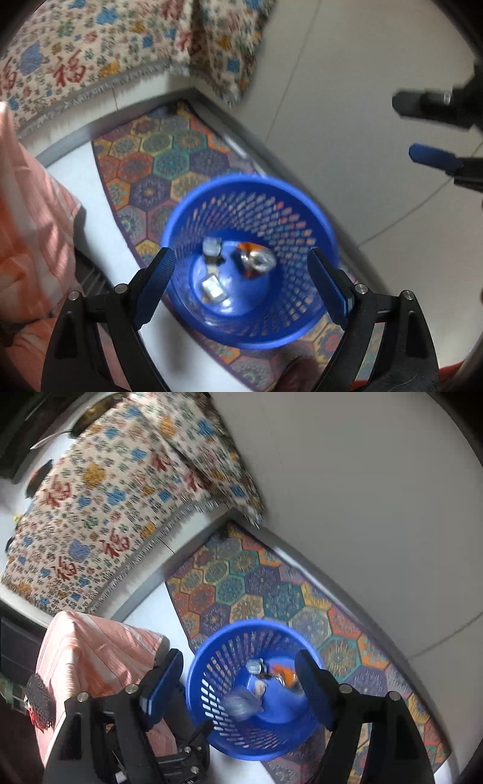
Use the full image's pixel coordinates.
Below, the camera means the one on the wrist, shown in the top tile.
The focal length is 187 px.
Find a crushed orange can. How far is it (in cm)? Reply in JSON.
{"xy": [255, 260], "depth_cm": 39.9}
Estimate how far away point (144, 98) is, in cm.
61.0
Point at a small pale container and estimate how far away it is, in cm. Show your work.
Location: (212, 246)
Edge pixels: (211, 257), (212, 237)
Size in pixels = √((212 - 211)² + (257 - 237)²) = 20 px
Real size ≈ 4.6 cm
Depth = focal length × real size / size in pixels = 187 × 4.6 / 20 = 43.0 cm
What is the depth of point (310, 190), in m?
0.51
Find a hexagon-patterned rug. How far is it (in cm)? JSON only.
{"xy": [169, 163], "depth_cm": 61.4}
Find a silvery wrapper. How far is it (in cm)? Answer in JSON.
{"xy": [212, 290], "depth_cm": 38.6}
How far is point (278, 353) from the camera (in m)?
0.38
